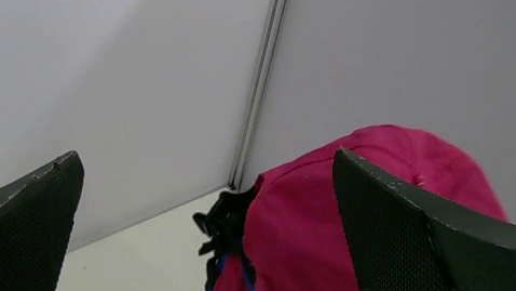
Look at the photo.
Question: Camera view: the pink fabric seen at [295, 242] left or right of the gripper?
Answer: Right

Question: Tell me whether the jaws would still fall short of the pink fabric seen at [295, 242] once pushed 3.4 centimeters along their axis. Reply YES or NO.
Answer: NO

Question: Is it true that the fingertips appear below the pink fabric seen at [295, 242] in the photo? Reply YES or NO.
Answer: NO

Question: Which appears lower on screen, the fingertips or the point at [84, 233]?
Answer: The point at [84, 233]

